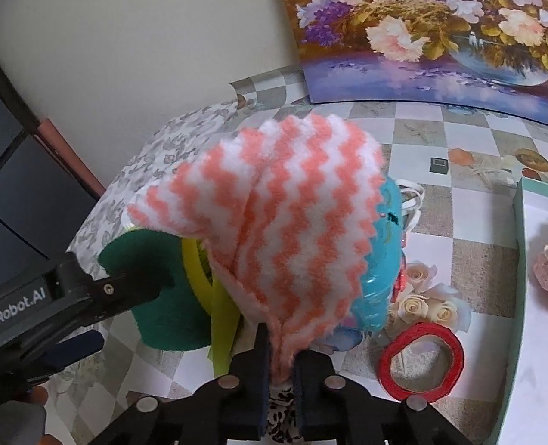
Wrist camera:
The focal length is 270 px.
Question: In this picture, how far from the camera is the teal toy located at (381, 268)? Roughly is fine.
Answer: 11 centimetres

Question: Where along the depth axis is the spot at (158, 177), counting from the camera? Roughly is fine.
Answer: 45 centimetres

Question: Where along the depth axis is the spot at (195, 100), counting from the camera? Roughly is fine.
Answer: 63 centimetres

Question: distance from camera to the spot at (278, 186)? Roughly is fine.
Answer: 12 centimetres

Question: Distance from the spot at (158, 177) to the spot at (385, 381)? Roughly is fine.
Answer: 47 centimetres

